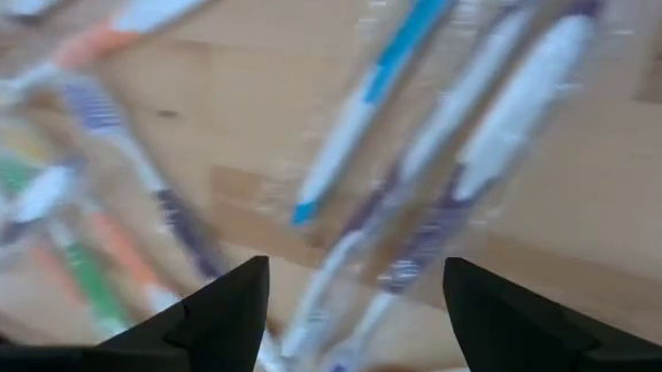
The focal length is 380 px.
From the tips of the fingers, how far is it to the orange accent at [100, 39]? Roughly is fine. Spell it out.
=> one hundred sixty-one millimetres
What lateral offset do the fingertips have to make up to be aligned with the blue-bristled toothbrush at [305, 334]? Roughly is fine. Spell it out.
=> left nineteen millimetres
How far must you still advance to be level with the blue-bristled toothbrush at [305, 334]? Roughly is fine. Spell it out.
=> forty-six millimetres
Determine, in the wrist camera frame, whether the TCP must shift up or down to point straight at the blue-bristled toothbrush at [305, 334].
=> down
